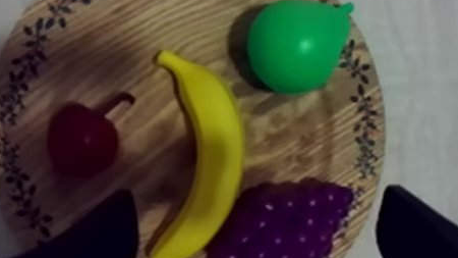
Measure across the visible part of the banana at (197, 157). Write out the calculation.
Real span ≈ 13.5 cm
Opposite edges: (194, 253), (200, 67)
Span in the image = sqrt((200 - 194)^2 + (253 - 67)^2) = 186 px
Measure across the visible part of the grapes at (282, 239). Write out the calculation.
Real span ≈ 9.5 cm
Opposite edges: (207, 247), (334, 235)
Span in the image = sqrt((334 - 207)^2 + (247 - 235)^2) = 128 px
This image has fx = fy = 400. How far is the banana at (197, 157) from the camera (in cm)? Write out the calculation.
Depth = focal length * real span / span in the image = 400 * 13.5 / 186 = 29.0 cm
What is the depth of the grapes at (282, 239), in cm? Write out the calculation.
Depth = focal length * real span / span in the image = 400 * 9.5 / 128 = 29.7 cm
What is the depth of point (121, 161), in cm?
28.4
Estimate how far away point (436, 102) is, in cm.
37.8
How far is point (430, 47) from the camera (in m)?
0.38
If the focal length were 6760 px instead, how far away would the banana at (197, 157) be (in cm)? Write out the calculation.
Depth = focal length * real span / span in the image = 6760 * 13.5 / 186 = 490.6 cm
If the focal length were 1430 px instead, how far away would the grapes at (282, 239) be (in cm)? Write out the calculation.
Depth = focal length * real span / span in the image = 1430 * 9.5 / 128 = 106.1 cm
